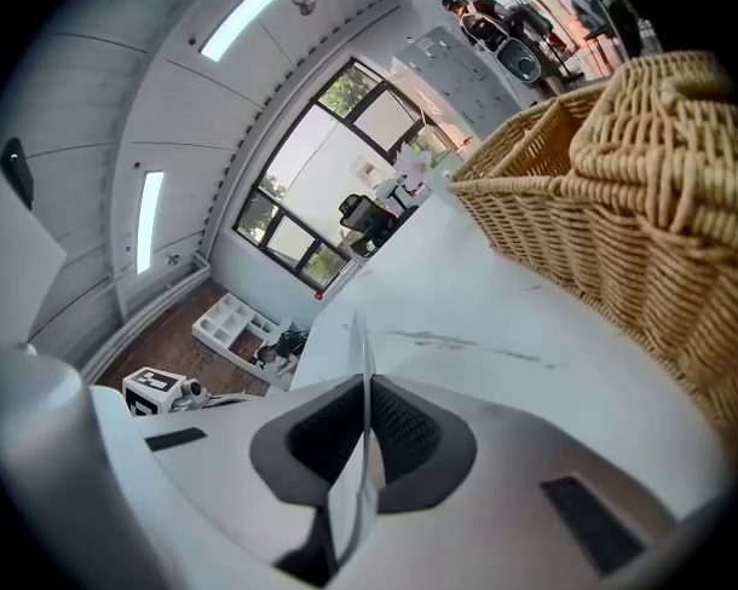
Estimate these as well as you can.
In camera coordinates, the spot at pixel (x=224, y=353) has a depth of 2.4 m.
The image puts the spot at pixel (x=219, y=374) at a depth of 2.3 m.
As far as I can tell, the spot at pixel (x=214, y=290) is 3.1 m from the camera.
